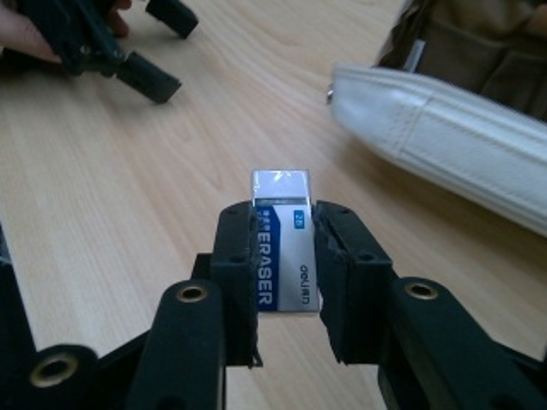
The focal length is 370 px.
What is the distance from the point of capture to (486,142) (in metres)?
0.152

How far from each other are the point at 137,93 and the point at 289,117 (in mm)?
119

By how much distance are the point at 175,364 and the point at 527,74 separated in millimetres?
243

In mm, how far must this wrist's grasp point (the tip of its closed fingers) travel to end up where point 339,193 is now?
126

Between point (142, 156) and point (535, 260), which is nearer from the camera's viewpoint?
point (535, 260)

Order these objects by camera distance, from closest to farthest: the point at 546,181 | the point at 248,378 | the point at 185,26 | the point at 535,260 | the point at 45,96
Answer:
the point at 546,181, the point at 248,378, the point at 535,260, the point at 45,96, the point at 185,26

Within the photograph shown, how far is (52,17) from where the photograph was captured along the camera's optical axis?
0.738 ft

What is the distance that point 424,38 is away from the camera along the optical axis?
0.763 feet

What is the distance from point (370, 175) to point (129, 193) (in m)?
0.152

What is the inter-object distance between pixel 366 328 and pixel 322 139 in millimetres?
195

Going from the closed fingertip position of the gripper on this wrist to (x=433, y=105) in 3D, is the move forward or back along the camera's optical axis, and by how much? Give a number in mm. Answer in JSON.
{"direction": "forward", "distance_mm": 46}

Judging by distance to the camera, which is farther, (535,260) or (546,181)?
(535,260)

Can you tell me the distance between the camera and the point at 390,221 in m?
0.222

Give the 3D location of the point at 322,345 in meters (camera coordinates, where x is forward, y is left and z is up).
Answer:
(0.181, -0.023, -0.068)

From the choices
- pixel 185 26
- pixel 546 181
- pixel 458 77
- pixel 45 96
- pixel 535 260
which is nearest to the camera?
pixel 546 181

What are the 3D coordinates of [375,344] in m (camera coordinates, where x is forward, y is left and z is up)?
(0.077, -0.021, -0.028)

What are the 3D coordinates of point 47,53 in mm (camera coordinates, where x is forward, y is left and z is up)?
(255, 162, 108)

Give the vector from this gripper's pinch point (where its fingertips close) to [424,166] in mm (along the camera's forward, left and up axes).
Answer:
(54, -64, 23)

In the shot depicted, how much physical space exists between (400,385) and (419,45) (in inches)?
8.85

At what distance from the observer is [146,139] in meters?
0.253

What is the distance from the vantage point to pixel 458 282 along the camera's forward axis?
0.201 metres

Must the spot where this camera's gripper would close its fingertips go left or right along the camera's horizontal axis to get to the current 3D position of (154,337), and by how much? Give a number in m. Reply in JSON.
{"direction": "left", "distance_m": 0.021}

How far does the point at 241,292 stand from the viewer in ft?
0.235

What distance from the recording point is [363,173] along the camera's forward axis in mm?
241

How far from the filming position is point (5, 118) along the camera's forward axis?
0.262 meters

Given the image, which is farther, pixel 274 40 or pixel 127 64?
pixel 274 40

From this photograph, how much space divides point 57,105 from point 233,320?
0.271 m
